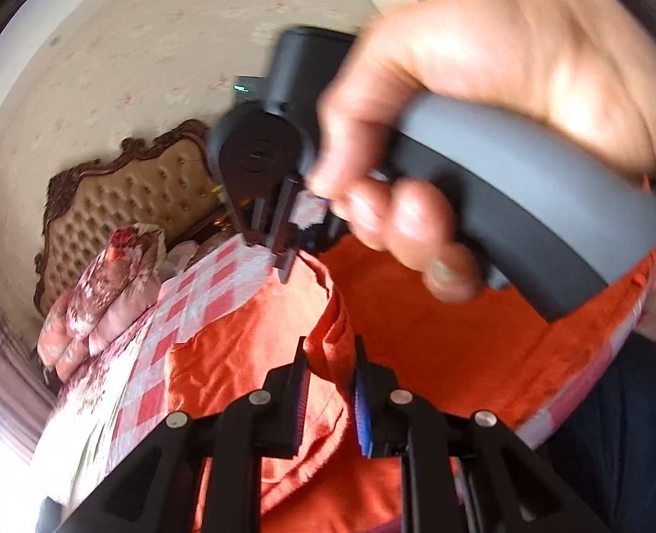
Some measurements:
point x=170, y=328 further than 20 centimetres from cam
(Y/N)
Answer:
Y
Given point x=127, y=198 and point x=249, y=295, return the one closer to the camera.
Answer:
Point x=249, y=295
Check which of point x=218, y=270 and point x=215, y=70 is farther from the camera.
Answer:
Point x=215, y=70
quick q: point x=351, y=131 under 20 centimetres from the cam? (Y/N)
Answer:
Y
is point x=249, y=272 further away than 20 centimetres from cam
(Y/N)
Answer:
Y
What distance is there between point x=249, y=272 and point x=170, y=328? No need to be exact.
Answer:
~17 centimetres
